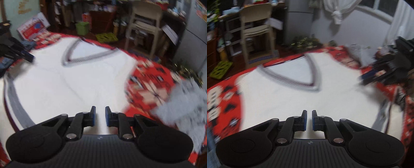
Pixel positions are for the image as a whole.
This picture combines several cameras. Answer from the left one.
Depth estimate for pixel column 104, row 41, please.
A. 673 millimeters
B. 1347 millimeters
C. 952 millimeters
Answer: B
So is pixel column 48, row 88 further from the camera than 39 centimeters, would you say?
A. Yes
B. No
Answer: B
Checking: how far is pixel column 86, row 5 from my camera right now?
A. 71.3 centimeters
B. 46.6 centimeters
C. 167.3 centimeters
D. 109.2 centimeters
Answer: C
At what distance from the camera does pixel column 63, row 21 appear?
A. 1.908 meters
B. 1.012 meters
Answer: A
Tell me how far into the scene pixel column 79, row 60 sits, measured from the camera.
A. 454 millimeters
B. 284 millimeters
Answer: B
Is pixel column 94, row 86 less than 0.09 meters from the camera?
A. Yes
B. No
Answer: B
